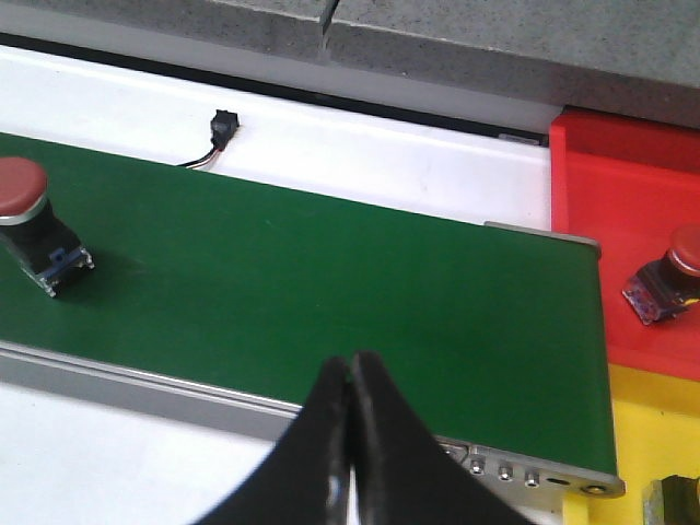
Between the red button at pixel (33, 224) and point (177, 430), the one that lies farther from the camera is point (177, 430).
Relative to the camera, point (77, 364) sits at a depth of 11.6 in.
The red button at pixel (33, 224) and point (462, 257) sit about 9.7 in from each other.
